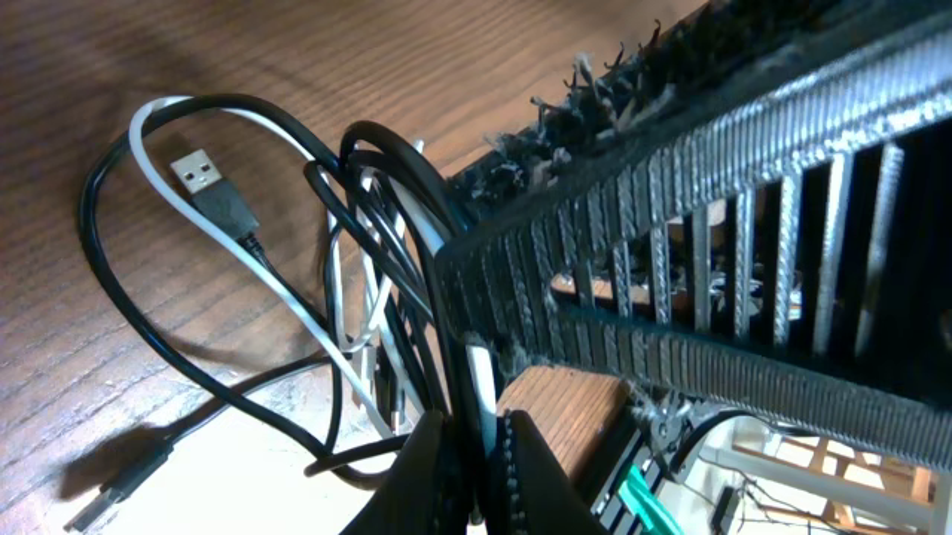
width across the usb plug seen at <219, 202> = 1.5 centimeters
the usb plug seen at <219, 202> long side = 3.5 centimeters
